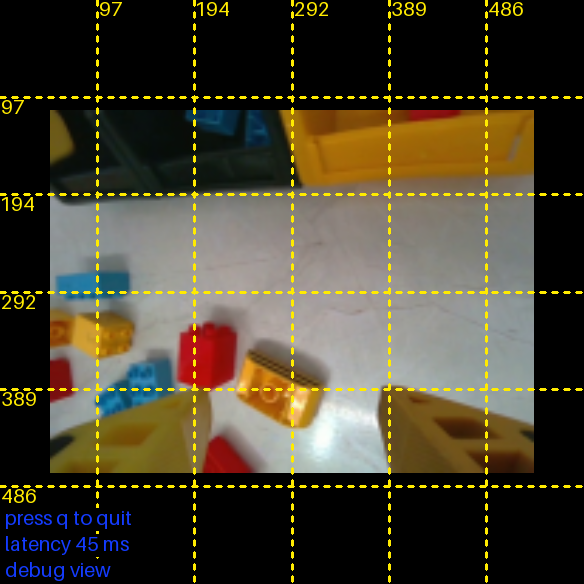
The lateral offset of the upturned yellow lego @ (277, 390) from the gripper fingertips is 1.0 cm left.
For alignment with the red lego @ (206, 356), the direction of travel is left.
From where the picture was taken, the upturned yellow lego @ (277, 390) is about 20.3 cm away.
